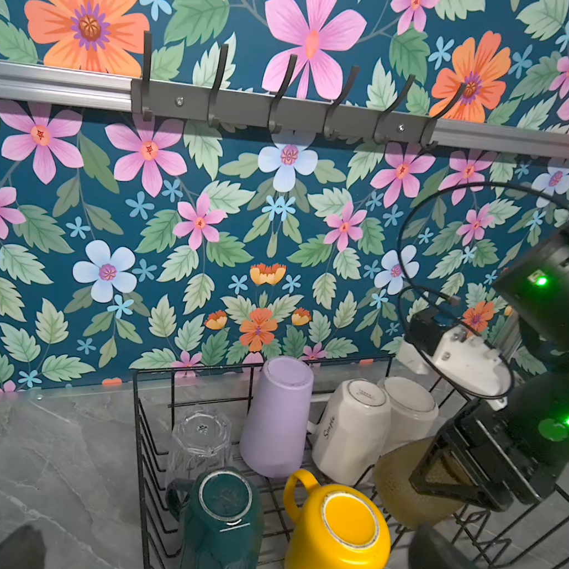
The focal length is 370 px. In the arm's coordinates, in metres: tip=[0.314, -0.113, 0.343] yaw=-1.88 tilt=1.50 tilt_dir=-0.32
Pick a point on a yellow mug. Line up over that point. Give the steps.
Yellow mug: pixel (338, 546)
Going straight down, the gripper lands: below the image
Error right in the image: about 0.118 m
Error up in the image: about 0.126 m
Image right, in the arm's axes = (cos(yaw), sin(yaw)) = (cos(-1.88), sin(-1.88)) = (-0.304, -0.953)
Image up, in the arm's axes = (-sin(yaw), cos(yaw)) = (0.953, -0.304)
Move = error right * image right + error up * image up = 0.118 * (-0.304, -0.953) + 0.126 * (0.953, -0.304) = (0.084, -0.151) m
New position = tip + move = (0.314, -0.113) + (0.084, -0.151) = (0.398, -0.264) m
Length of the move = sqrt(0.084^2 + (-0.151)^2) = 0.173 m
Lined up before moving (within 0.02 m)? 0.173 >= 0.02, so no
